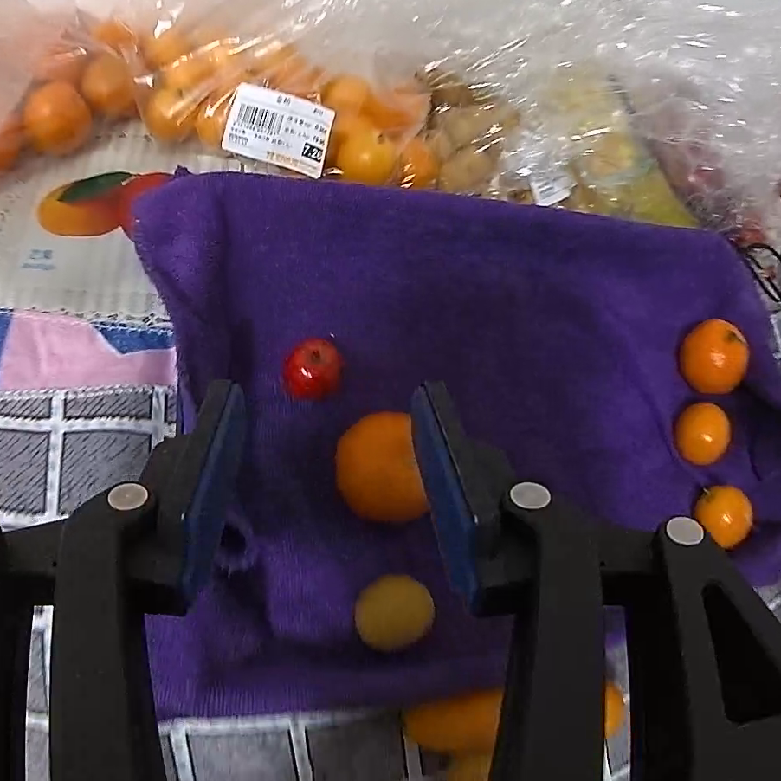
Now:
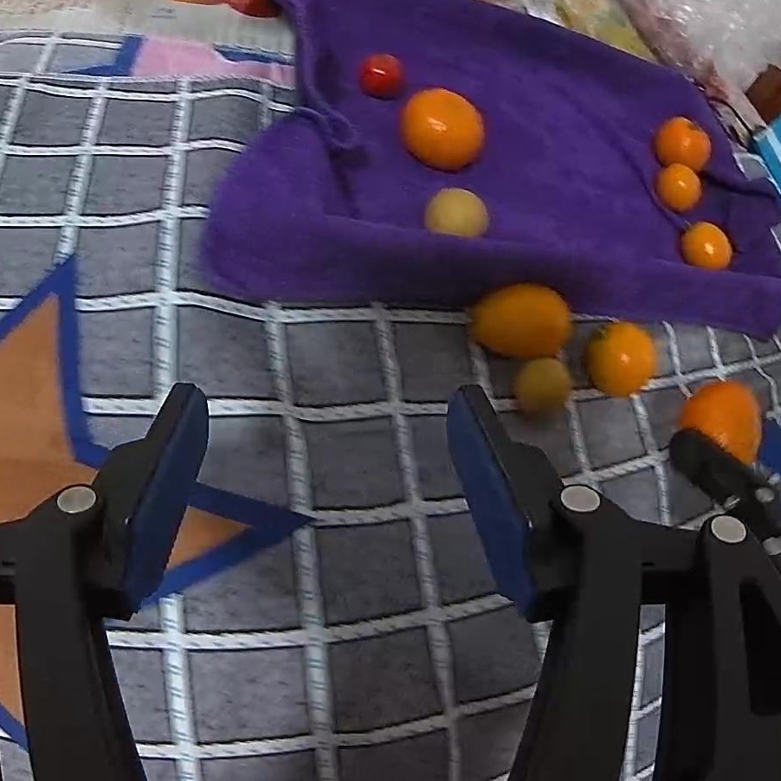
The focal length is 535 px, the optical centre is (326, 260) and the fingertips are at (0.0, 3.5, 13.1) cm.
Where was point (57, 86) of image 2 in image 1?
out of view
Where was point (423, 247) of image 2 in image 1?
[345, 687]
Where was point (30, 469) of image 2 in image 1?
out of view
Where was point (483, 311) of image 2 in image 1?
[417, 711]
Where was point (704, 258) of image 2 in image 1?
[719, 529]
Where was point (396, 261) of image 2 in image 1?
[313, 695]
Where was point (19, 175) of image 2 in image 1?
out of view
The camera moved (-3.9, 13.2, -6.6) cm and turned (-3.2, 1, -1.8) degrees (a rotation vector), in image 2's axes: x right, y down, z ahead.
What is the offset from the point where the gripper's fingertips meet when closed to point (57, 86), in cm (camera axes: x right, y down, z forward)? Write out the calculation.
Same point in image 1: out of view, so can't triangulate
Depth by eye ~ 23.3 cm
Right of the camera ~ -13.5 cm
Down from the camera ~ -8.8 cm
From the fingertips = (right, down, depth) - fingertips = (-13.5, -8.8, 23.3) - (0.0, 3.5, 13.1) = (-13.5, -12.3, 10.2) cm
Would the fingertips close on that exact spot? no
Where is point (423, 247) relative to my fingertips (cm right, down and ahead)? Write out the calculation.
Same point in image 1: (345, 687)
Lens distortion: too large to triangulate
Depth by eye ~ 19.3 cm
Right of the camera = (x - centre x) * depth / focal length = (423 - 326) * 19.3 / 535 = 3.5 cm
Down from the camera = (y - centre y) * depth / focal length = (247 - 260) * 19.3 / 535 = -0.5 cm
From the fingertips = (right, down, depth) - fingertips = (3.5, -0.5, 19.3) - (0.0, 3.5, 13.1) = (3.5, -4.0, 6.2) cm
Would the fingertips close on that exact spot? no
